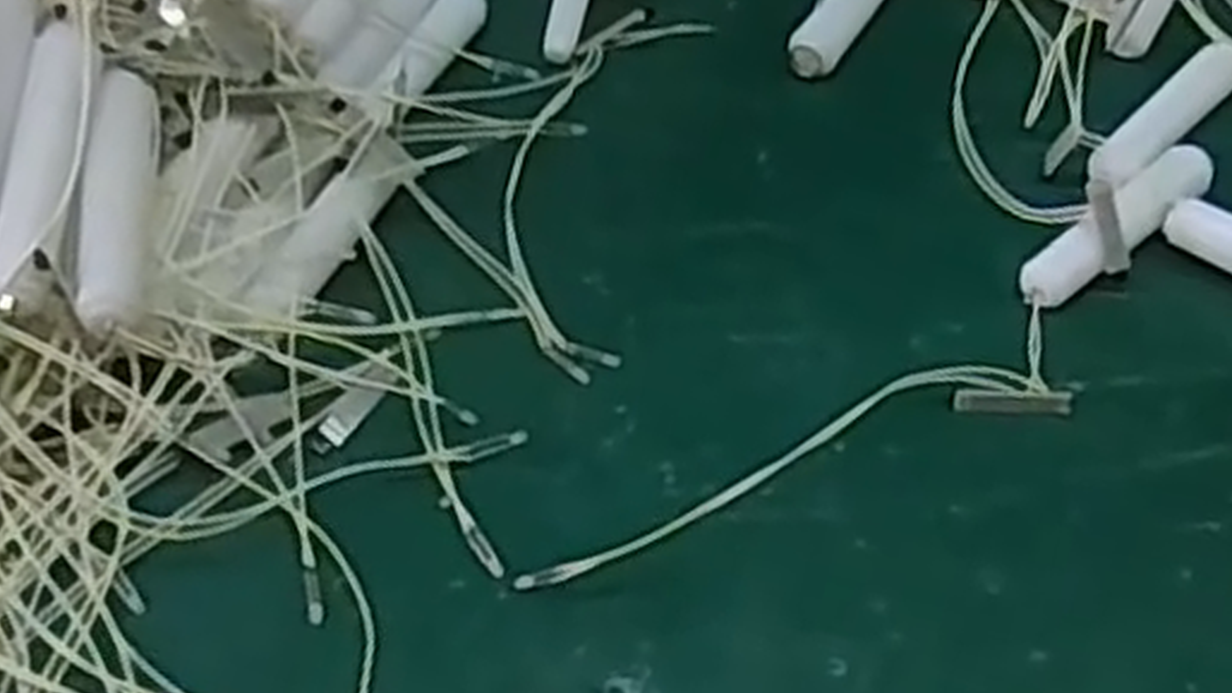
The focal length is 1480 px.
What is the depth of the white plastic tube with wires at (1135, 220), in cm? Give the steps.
Edge pixels: (1023, 297), (1208, 153)
Actual size ~ 8.1 cm
Size in pixels = sqrt((1208 - 1023)**2 + (297 - 153)**2) = 234 px
Depth = focal length * actual size / size in pixels = 1480 * 8.1 / 234 = 51.2 cm
